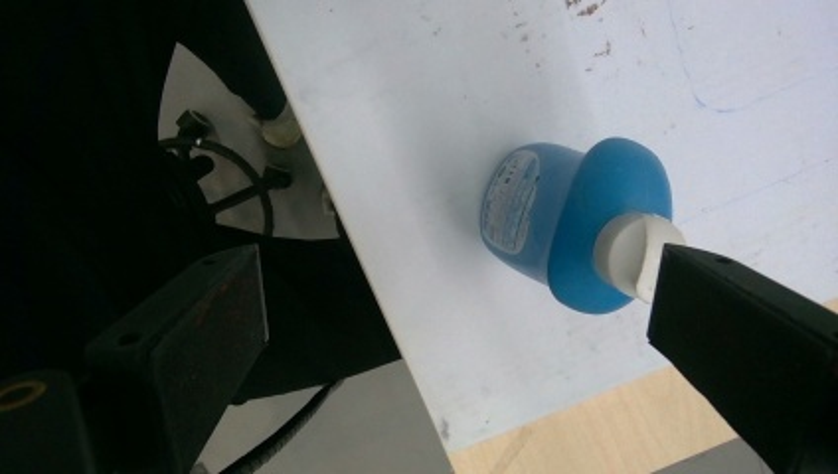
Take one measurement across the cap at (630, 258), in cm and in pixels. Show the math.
True size ≈ 3.1 cm
Opposite edges: (615, 286), (655, 215)
Size in pixels = √((655 − 615)² + (286 − 215)²) = 81 px
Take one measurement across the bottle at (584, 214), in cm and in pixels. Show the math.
True size ≈ 7.8 cm
Opposite edges: (547, 283), (627, 138)
Size in pixels = √((627 − 547)² + (283 − 138)²) = 166 px
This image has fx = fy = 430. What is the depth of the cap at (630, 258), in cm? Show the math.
Depth = focal length × true size ÷ size in pixels = 430 × 3.1 ÷ 81 = 16.5 cm
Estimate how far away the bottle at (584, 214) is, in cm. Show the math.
Depth = focal length × true size ÷ size in pixels = 430 × 7.8 ÷ 166 = 20.2 cm
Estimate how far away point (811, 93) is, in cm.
35.4
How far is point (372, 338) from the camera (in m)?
0.498
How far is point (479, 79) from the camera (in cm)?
33.4
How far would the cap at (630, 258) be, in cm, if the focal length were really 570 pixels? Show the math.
Depth = focal length × true size ÷ size in pixels = 570 × 3.1 ÷ 81 = 21.8 cm
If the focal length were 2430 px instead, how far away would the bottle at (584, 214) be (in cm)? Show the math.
Depth = focal length × true size ÷ size in pixels = 2430 × 7.8 ÷ 166 = 114.2 cm
